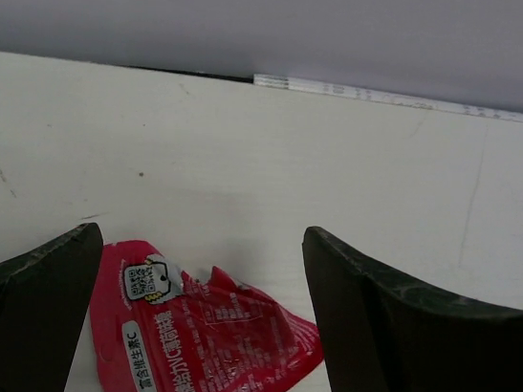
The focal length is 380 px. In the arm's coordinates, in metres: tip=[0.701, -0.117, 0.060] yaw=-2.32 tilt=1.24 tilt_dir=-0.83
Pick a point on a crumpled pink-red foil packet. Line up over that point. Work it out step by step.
Crumpled pink-red foil packet: at (201, 341)
Spot straight below the gripper: (186, 250)
Gap right in the picture ~ 0.003 m
Gap up in the picture ~ -0.040 m
Picture right, in the arm's axes = (cos(yaw), sin(yaw)) = (cos(-2.32), sin(-2.32)) = (-0.681, -0.732)
Picture up, in the arm's axes = (-sin(yaw), cos(yaw)) = (0.732, -0.681)
Move = gap right * picture right + gap up * picture up = 0.003 * (-0.681, -0.732) + (-0.040) * (0.732, -0.681) = (-0.031, 0.025) m
Target = tip + move = (0.701, -0.117) + (-0.031, 0.025) = (0.670, -0.092) m
Length of the move = sqrt((-0.031)**2 + 0.025**2) = 0.040 m
Lined up to begin with (within 0.02 m)? 0.040 >= 0.02, so no
